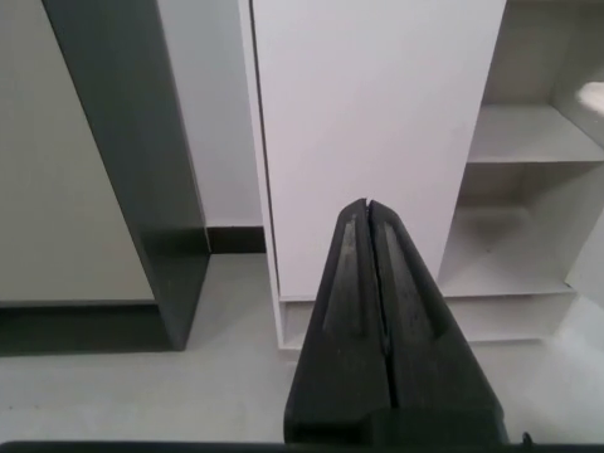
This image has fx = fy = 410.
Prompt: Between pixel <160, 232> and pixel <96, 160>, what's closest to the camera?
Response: pixel <96, 160>

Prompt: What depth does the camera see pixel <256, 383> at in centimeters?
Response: 55.7

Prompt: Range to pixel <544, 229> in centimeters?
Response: 57.4

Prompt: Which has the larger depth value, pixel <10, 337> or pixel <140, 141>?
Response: pixel <10, 337>

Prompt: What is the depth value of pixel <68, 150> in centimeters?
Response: 39.3

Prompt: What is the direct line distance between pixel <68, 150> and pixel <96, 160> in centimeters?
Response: 2.4

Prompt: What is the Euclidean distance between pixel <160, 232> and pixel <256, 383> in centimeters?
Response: 23.6

